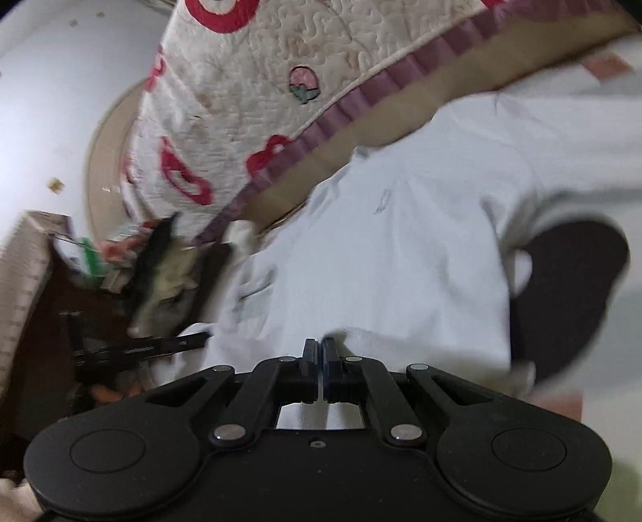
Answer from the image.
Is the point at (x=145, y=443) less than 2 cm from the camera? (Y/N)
N.

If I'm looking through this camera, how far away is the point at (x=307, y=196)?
71.0 cm.

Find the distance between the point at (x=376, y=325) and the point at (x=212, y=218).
79.7 cm.

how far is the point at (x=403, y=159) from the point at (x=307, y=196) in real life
32.0 cm.

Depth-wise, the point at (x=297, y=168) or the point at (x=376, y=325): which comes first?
The point at (x=376, y=325).

